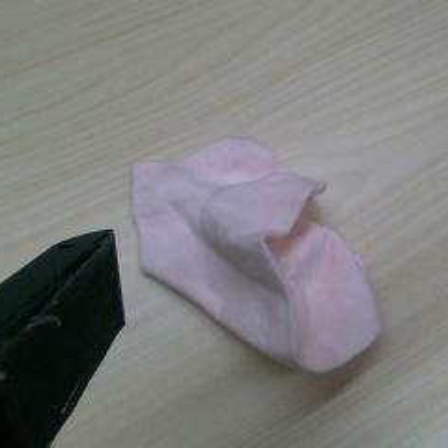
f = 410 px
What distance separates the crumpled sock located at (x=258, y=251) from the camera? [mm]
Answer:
About 156 mm.
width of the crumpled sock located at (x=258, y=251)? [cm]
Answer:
Probably around 7.4 cm.
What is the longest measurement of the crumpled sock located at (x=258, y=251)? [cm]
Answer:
About 13.8 cm, I think.
